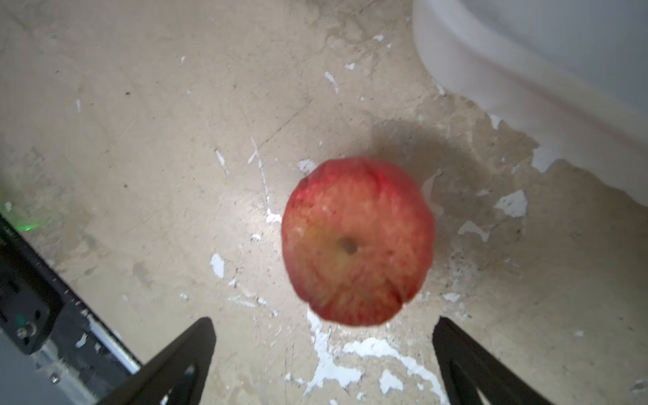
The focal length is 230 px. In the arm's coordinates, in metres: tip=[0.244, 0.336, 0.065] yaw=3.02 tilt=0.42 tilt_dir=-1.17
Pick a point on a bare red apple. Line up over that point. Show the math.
Bare red apple: at (358, 220)
Where the gripper would land: (342, 275)
Offset right in the image: about 0.014 m
Offset up in the image: about 0.046 m
Image right, in the arm's axes = (cos(yaw), sin(yaw)) = (cos(3.02), sin(3.02)) = (-0.993, 0.121)
Image up, in the arm's axes = (-sin(yaw), cos(yaw)) = (-0.121, -0.993)
Move = offset right * image right + offset up * image up = 0.014 * (-0.993, 0.121) + 0.046 * (-0.121, -0.993) = (-0.019, -0.044) m
Target = tip + move = (0.244, 0.336) + (-0.019, -0.044) = (0.225, 0.292) m
Length of the move = sqrt((-0.019)^2 + (-0.044)^2) = 0.048 m
Lined up before the move (within 0.02 m)? 0.048 >= 0.02, so no
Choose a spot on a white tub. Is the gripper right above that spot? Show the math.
White tub: at (505, 69)
Where the gripper would land: (342, 275)
Offset right in the image: about 0.053 m
Offset up in the image: about 0.088 m
Image right, in the arm's axes = (cos(yaw), sin(yaw)) = (cos(3.02), sin(3.02)) = (-0.993, 0.121)
Image up, in the arm's axes = (-sin(yaw), cos(yaw)) = (-0.121, -0.993)
Move = offset right * image right + offset up * image up = 0.053 * (-0.993, 0.121) + 0.088 * (-0.121, -0.993) = (-0.063, -0.081) m
Target = tip + move = (0.244, 0.336) + (-0.063, -0.081) = (0.181, 0.255) m
Length of the move = sqrt((-0.063)^2 + (-0.081)^2) = 0.103 m
Lined up (within 0.02 m)? 0.103 >= 0.02, so no
